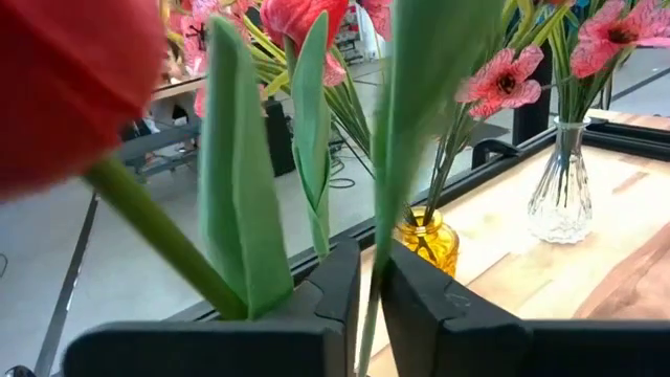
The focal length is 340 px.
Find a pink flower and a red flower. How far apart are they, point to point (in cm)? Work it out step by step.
Pink flower: at (498, 87), depth ≈ 14.6 cm
Red flower: at (289, 16), depth ≈ 13.8 cm
Offset in the image plane ≈ 9.3 cm
Depth offset = 14.6 - 13.8 = 0.8 cm
Straight-line distance = sqrt(offset in the image plane^2 + depth offset^2) = sqrt(9.3^2 + 0.8^2) = 9.3 cm
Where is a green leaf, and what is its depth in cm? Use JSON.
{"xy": [231, 155], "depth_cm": 6.1}
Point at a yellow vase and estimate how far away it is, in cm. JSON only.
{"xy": [436, 236], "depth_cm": 32.1}
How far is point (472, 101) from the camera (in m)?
0.158
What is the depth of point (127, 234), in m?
2.330
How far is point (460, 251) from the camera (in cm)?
41.8
